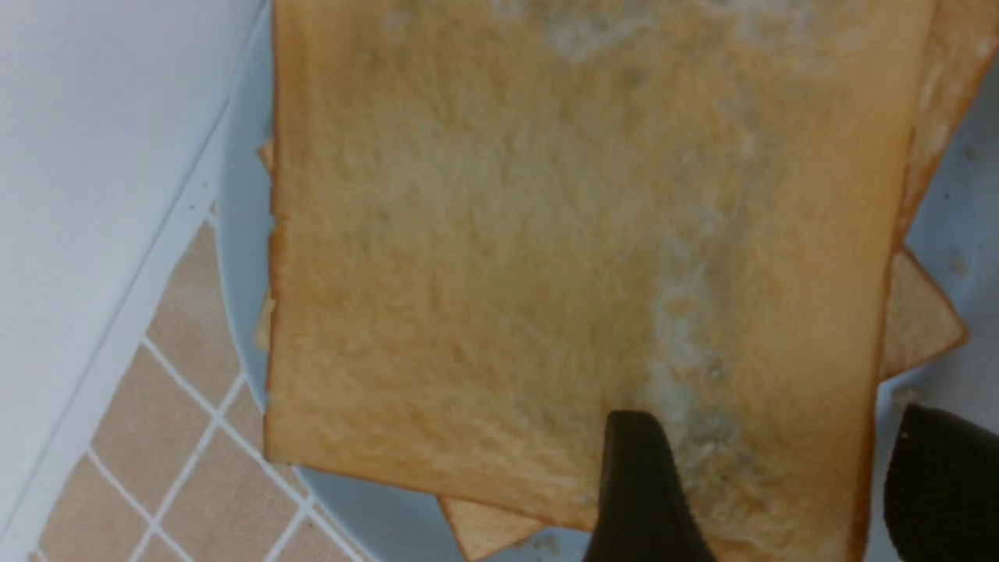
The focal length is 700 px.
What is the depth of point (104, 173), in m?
0.188
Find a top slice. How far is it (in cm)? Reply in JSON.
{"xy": [508, 235], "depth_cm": 12.5}
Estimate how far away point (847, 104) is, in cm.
10.5
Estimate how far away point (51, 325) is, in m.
0.208
